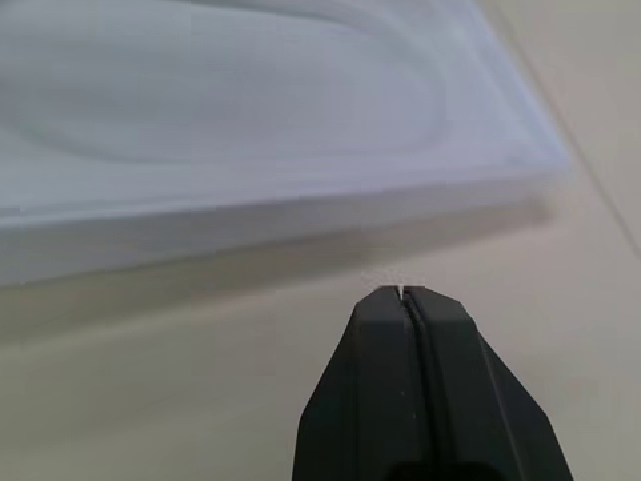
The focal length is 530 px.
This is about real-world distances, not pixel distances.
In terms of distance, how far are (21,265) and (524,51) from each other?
0.595ft

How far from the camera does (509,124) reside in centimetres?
17.1

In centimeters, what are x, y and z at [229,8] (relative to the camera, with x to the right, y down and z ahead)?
(-2.5, -6.5, 15.2)

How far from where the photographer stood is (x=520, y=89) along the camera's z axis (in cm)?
18.2

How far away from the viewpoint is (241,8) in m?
0.15

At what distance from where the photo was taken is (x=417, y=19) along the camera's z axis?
0.18 m

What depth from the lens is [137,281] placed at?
0.334ft

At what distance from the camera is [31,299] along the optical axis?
3.72 inches

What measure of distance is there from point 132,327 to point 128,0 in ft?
0.29

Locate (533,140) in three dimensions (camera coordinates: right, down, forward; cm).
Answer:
(7.1, -3.3, 17.2)

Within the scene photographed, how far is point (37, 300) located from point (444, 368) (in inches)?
2.83

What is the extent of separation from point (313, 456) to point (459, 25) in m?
0.17

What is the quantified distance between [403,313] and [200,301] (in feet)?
0.14

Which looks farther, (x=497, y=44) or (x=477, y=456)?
(x=497, y=44)

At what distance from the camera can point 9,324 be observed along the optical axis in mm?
91

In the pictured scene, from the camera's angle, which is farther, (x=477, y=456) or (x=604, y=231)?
(x=604, y=231)

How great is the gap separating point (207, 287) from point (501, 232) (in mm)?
85

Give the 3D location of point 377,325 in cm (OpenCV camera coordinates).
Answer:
(0.8, 1.2, 7.4)

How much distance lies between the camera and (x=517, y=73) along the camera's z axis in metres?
0.19

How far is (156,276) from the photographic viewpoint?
104 mm
